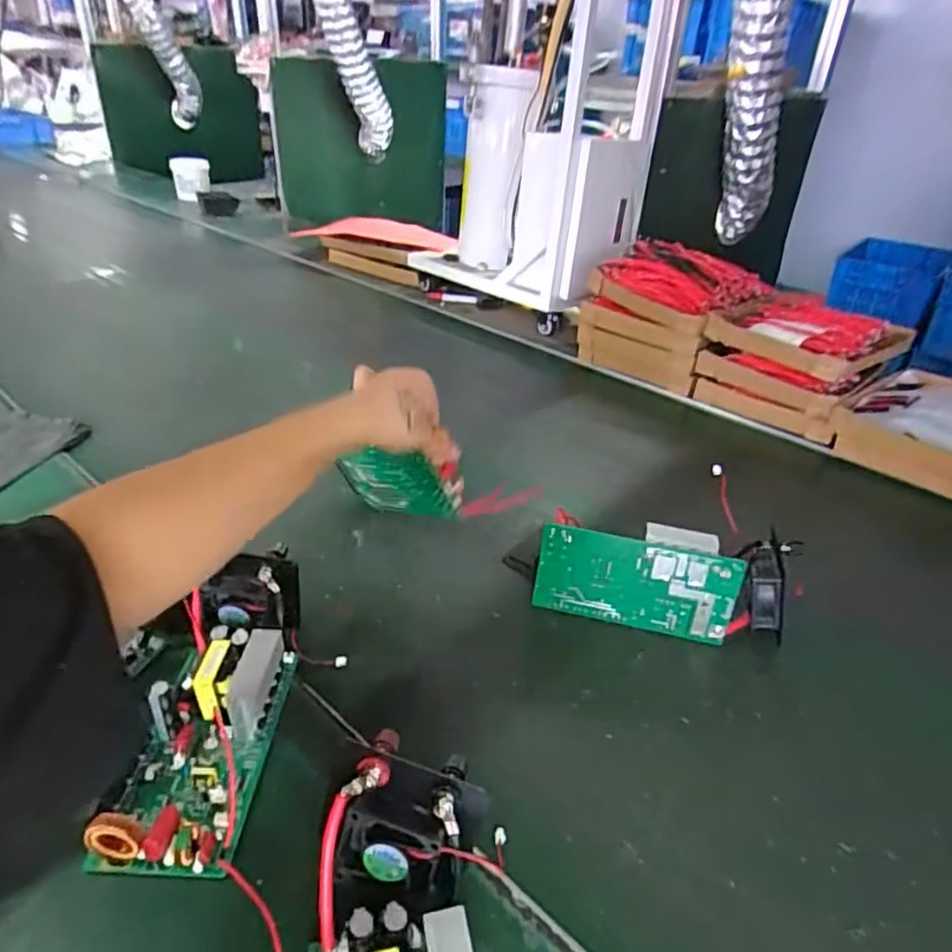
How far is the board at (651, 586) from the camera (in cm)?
64.9
